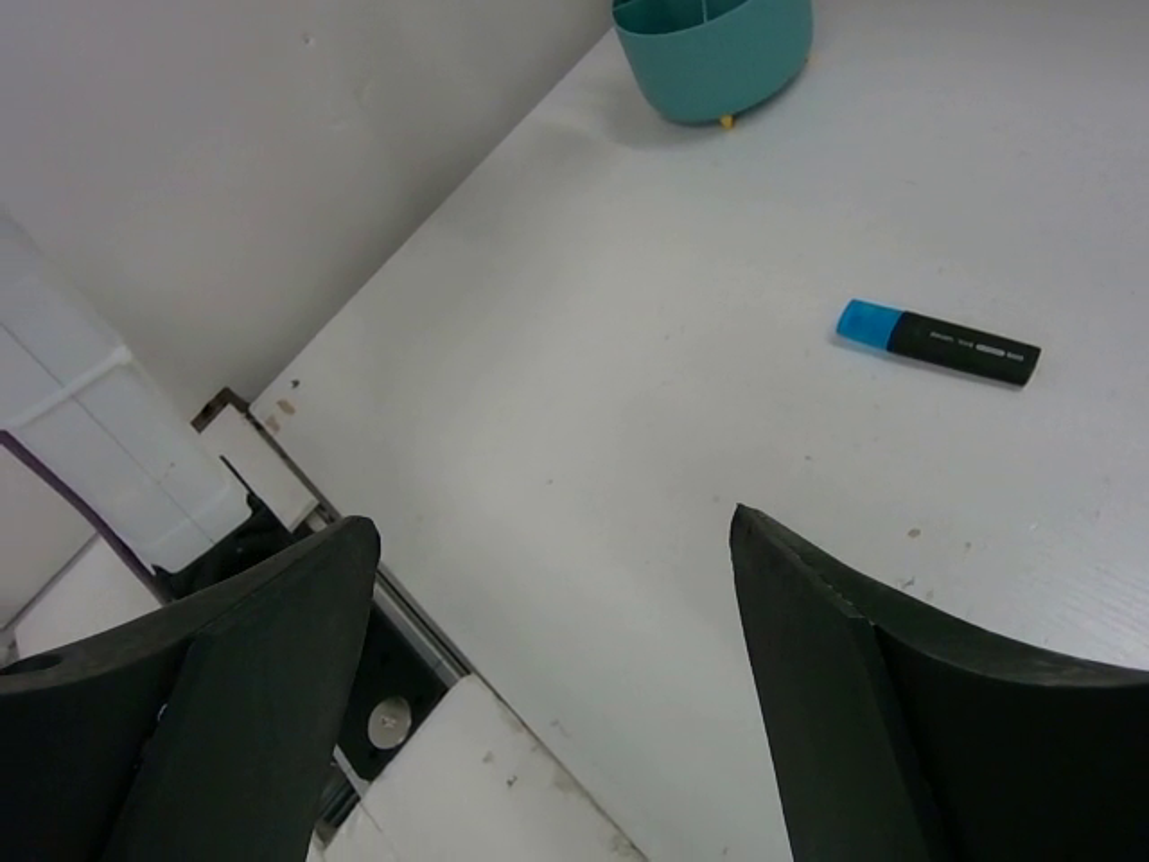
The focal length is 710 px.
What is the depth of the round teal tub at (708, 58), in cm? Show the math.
Actual size ≈ 13.4 cm
Edge pixels: (631, 61), (805, 61)
Size in the image = 805 − 631 = 174 px
Distance from the camera = focal length × actual size ÷ size in the image = 710 × 13.4 ÷ 174 = 54.7 cm
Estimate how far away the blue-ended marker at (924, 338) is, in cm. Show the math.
Actual size ≈ 10.3 cm
Edge pixels: (841, 316), (1032, 367)
Size in the image = √((1032 − 841)² + (367 − 316)²) = 198 px
Distance from the camera = focal length × actual size ÷ size in the image = 710 × 10.3 ÷ 198 = 36.9 cm
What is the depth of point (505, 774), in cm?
38.0
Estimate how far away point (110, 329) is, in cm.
30.2
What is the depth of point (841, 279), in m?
0.455
